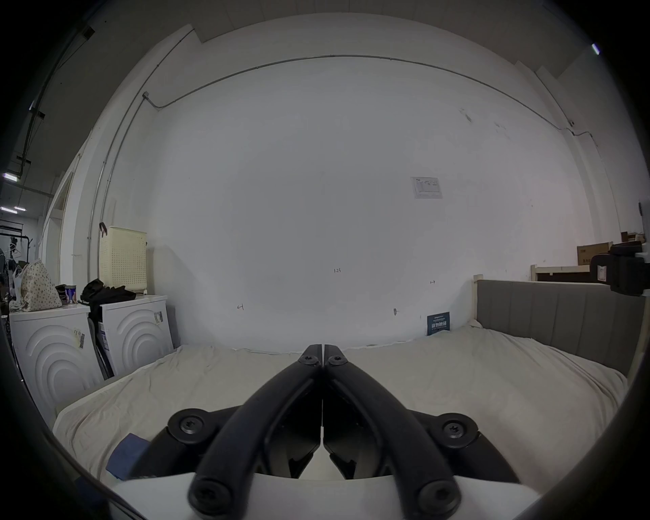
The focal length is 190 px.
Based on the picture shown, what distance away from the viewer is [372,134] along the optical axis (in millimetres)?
1172

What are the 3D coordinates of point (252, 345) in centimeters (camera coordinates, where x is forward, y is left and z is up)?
(112.6, 47.7, -55.5)

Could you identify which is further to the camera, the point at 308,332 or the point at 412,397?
the point at 308,332

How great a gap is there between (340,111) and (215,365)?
185.1 centimetres

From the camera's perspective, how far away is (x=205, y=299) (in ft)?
3.823

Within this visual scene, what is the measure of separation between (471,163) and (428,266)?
3.214 feet

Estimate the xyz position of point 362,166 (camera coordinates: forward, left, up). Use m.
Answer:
(1.162, -0.247, 0.623)

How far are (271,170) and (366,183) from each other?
63.5cm

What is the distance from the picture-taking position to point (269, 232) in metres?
1.163

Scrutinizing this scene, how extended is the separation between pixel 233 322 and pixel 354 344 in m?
0.792

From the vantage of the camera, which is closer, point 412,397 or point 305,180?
point 412,397

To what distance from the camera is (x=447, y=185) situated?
1135 millimetres

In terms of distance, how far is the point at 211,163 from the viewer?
47.69 inches

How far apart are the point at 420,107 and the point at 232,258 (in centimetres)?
194.0

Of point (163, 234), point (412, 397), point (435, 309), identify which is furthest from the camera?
point (163, 234)

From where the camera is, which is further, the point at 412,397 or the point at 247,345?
the point at 247,345

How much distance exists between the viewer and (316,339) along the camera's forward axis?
3.647 feet

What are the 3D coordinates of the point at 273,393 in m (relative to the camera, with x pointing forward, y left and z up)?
(0.061, 0.020, -0.051)

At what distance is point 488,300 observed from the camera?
87.5 cm

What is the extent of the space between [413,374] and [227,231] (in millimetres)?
1319

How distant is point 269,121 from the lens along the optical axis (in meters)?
1.203

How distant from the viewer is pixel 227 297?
1.156m

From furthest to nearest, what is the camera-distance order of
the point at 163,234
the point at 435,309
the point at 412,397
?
1. the point at 163,234
2. the point at 435,309
3. the point at 412,397
